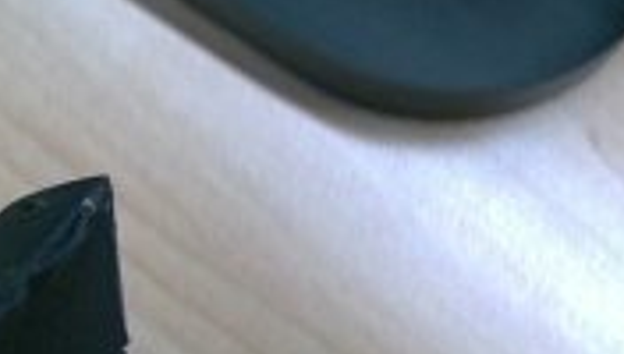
> Distance, the point at (23, 146) to the point at (370, 323) (centimetres)? Answer in a sentence.
The distance of the point at (23, 146) from the point at (370, 323) is about 11.4 cm.
> What is the true 3D distance from the point at (264, 83) to the point at (547, 200) (centimetres)? Reply in plain English.
Straight-line distance, the point at (264, 83) to the point at (547, 200): 9.1 cm.
> what is distance of the point at (547, 200) to the camera
Measure in centimetres. Answer in a sentence.
The picture puts the point at (547, 200) at a depth of 22.3 cm.
> Not the pixel distance, the real one: how far is the point at (611, 104) from the point at (285, 136) (centimetres)? Answer in a sentence.
Measured point to point, the point at (611, 104) and the point at (285, 136) are 9.9 cm apart.
> How far into the scene is the point at (264, 182), counting from the camera (centimetres)? Answer in a sentence.
From where the picture was taken, the point at (264, 182) is about 22.8 cm away.
> depth from camera for the point at (264, 83)
Measure in centimetres. Tell me briefly.
The depth of the point at (264, 83) is 23.4 cm.
